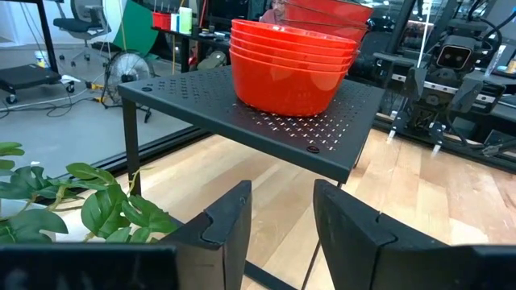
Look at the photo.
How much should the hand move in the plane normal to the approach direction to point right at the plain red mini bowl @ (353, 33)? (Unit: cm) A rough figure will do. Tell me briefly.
Shift 11 centimetres right and 8 centimetres up.
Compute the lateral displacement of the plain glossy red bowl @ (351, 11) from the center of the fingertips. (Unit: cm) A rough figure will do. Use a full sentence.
I need to move sideways to line up with the plain glossy red bowl @ (351, 11), and the move is 10 centimetres right.
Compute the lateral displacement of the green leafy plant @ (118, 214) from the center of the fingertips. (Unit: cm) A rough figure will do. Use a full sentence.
I need to move sideways to line up with the green leafy plant @ (118, 214), and the move is 12 centimetres left.
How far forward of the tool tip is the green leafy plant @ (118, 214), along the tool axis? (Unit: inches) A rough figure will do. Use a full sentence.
The remaining forward travel before the fingers are even with the green leafy plant @ (118, 214) is 3 inches.
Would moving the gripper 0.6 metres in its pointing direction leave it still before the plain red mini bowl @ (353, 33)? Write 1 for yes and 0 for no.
0
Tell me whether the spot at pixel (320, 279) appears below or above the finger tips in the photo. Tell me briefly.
The spot at pixel (320, 279) appears below the finger tips in the photo.
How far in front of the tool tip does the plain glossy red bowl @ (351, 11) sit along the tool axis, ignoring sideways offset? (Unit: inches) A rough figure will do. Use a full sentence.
Measured along the approach axis, the fingertips are short of the plain glossy red bowl @ (351, 11) by 10 inches.
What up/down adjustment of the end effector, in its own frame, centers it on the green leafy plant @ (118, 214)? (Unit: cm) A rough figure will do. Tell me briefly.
Move 6 centimetres down.
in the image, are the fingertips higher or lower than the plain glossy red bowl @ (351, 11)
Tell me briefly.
In the image, the fingertips appear lower than the plain glossy red bowl @ (351, 11).
